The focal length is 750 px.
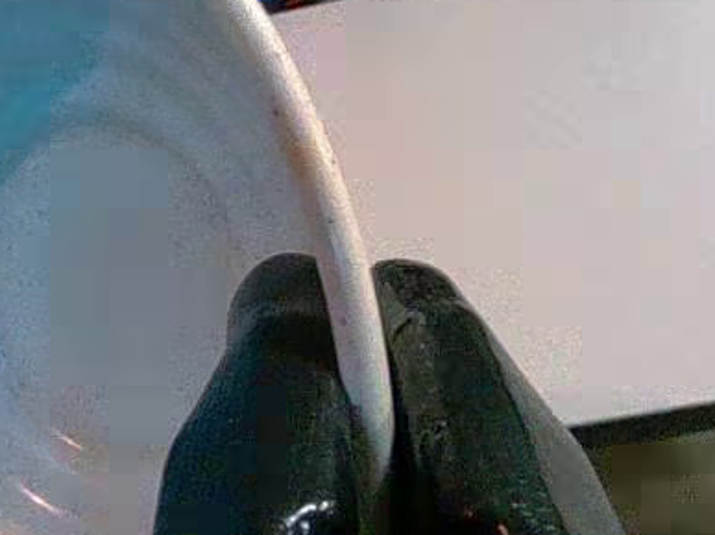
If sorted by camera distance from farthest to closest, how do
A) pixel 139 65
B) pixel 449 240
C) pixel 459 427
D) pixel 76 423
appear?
pixel 449 240 → pixel 76 423 → pixel 139 65 → pixel 459 427

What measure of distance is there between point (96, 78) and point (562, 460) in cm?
8.8

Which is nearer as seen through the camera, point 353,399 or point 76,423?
point 353,399

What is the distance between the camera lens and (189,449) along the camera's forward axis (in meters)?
0.06

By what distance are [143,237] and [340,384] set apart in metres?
0.07

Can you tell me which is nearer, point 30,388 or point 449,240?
point 30,388

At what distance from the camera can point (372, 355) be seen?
6.6cm

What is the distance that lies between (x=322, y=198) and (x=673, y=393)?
252 millimetres

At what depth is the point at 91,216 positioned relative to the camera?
0.420 feet

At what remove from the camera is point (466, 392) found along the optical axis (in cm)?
6.5

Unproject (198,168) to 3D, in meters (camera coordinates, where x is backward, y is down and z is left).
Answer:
(-0.113, -0.015, 0.024)

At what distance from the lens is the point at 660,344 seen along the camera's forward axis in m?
0.30

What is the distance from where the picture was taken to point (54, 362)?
139mm

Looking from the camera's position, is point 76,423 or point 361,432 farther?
point 76,423

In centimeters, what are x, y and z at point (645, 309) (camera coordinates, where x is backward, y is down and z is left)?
(-32.3, 1.7, -11.7)

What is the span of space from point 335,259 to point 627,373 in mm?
255

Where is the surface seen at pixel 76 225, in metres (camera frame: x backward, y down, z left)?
(-0.129, -0.007, 0.050)

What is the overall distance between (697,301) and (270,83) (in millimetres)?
298

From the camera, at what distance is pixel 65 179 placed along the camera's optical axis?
127 mm

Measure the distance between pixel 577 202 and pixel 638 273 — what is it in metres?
0.07

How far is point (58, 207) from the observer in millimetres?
130

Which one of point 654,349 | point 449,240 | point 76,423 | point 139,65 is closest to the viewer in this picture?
point 139,65

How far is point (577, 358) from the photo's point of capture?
30.6 centimetres
